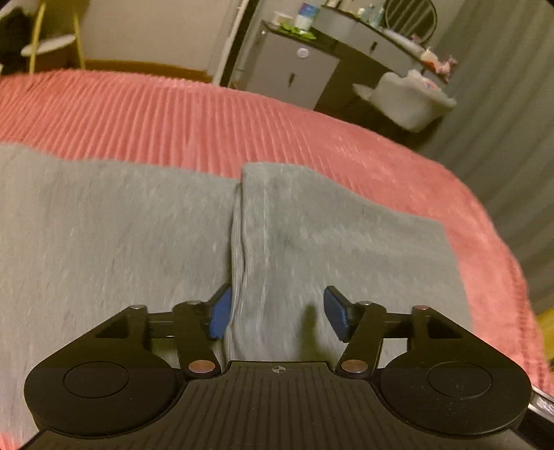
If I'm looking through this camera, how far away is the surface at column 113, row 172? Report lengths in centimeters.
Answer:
The surface at column 113, row 172 sits about 17.3 cm away.
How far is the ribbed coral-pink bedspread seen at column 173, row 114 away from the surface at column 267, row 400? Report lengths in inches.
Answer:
~13.3 in
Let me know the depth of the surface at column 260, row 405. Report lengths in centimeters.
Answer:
It's roughly 4.8 cm from the lens.
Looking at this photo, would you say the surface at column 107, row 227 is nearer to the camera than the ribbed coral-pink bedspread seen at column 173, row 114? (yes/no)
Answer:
yes
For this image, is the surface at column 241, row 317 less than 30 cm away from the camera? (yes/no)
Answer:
yes
